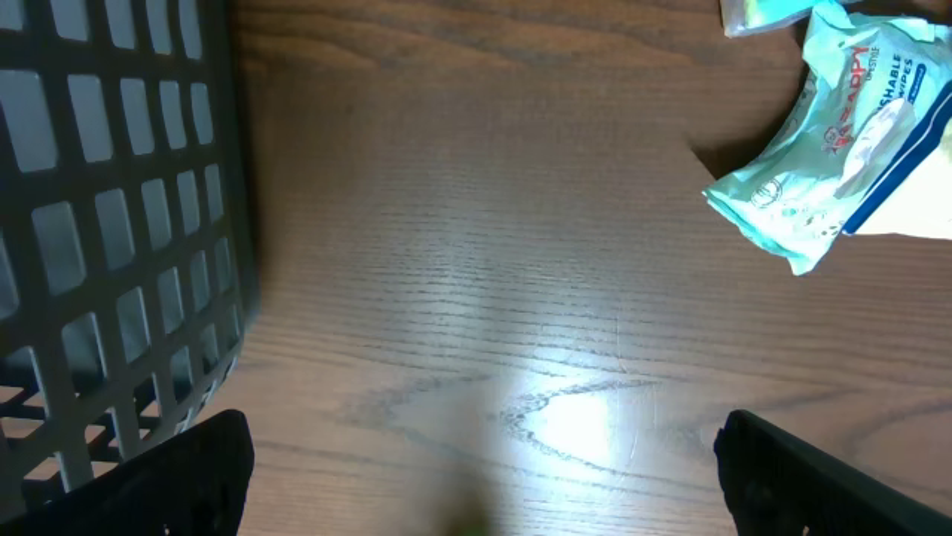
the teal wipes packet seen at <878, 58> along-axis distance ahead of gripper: 14 cm
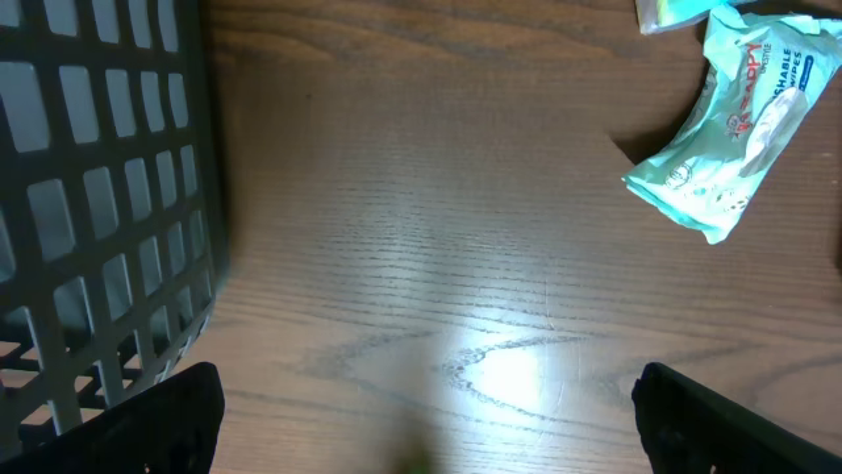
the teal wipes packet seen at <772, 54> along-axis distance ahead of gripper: 14 cm
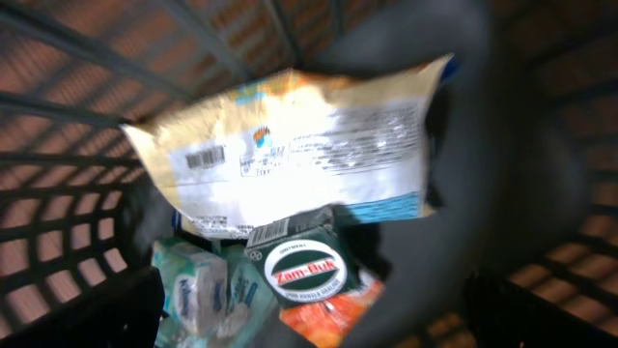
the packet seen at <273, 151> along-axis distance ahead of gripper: 12 cm
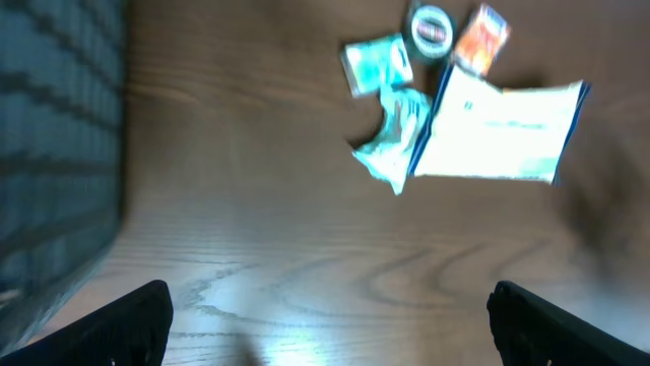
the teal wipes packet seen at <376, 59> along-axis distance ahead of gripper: 33 cm
